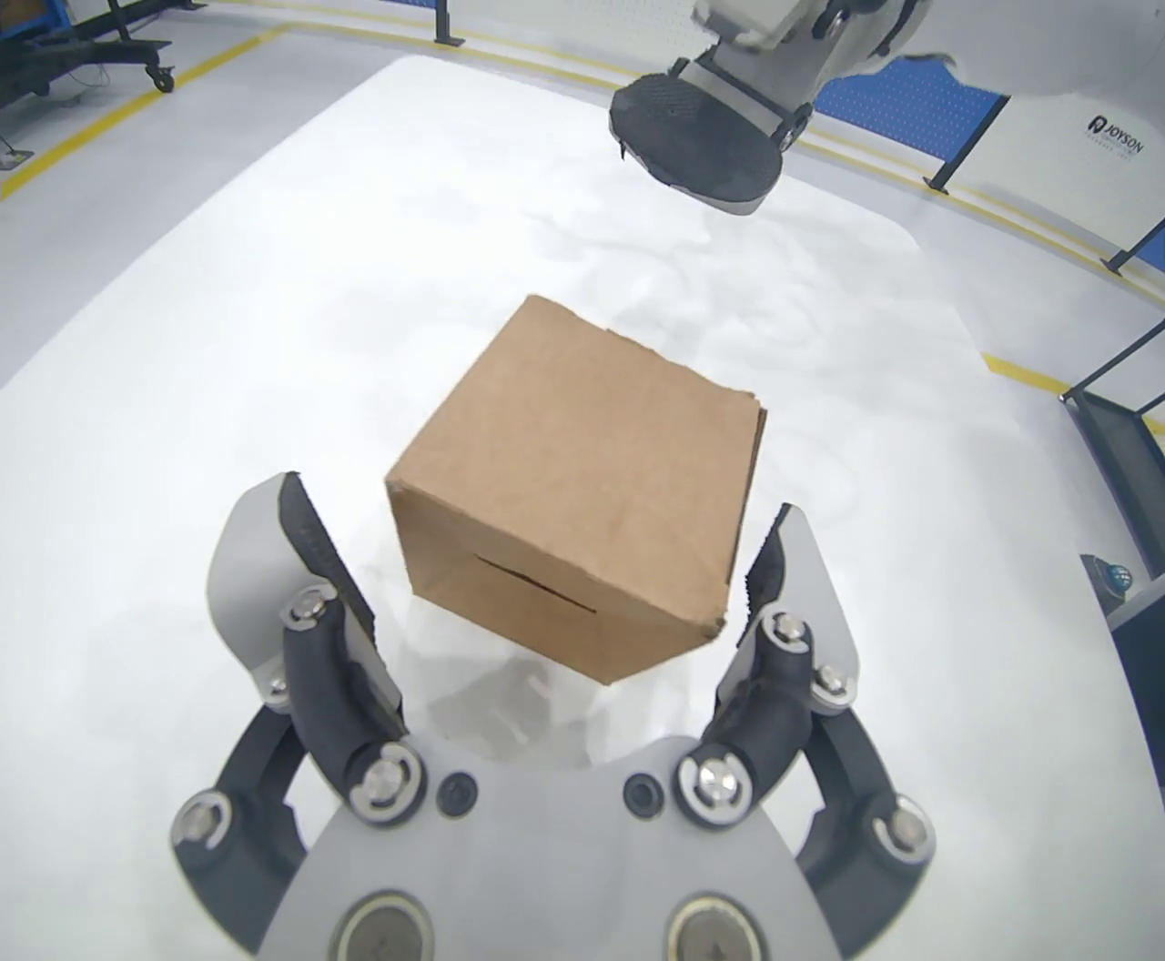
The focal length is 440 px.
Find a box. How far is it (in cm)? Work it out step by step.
Location: (568, 501)
Endpoints: (427, 422), (733, 565)
Apparent span = √((733 − 427)² + (565 − 422)²) = 338 px
True span ≈ 7.5 cm
Distance = focal length × true span ÷ apparent span = 440 × 7.5 ÷ 338 = 9.8 cm
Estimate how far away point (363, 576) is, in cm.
15.6
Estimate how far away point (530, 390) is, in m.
0.110
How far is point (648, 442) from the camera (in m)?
0.109
